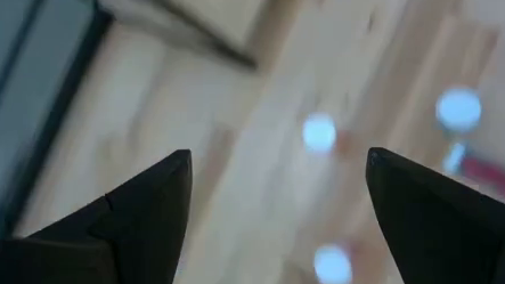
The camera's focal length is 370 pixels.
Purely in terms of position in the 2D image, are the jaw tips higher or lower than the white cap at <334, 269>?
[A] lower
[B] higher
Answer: [B]
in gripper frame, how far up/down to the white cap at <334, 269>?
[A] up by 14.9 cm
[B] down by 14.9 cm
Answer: [B]
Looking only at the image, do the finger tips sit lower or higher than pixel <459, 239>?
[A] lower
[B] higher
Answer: [B]
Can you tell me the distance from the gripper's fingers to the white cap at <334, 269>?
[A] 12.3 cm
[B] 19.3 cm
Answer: [B]
